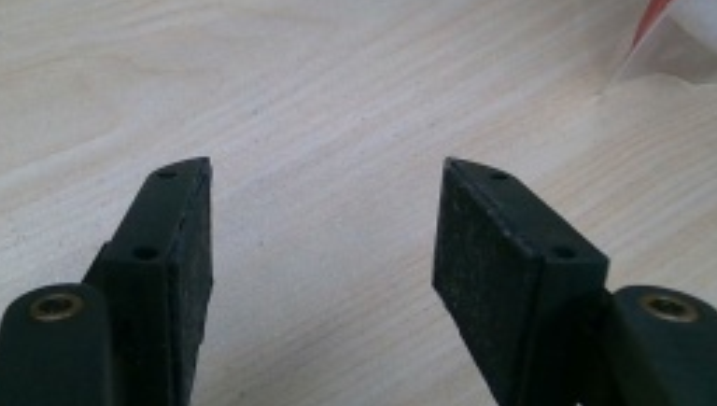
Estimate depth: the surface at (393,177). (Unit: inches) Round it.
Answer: The depth is 6 in.
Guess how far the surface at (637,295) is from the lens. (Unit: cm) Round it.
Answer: The surface at (637,295) sits about 8 cm away.
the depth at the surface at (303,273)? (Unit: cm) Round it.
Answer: The camera is 15 cm from the surface at (303,273).
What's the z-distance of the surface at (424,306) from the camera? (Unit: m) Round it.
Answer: The depth is 0.15 m.
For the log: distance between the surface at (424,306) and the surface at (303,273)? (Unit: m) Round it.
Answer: My estimate is 0.03 m.
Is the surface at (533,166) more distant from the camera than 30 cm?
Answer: no
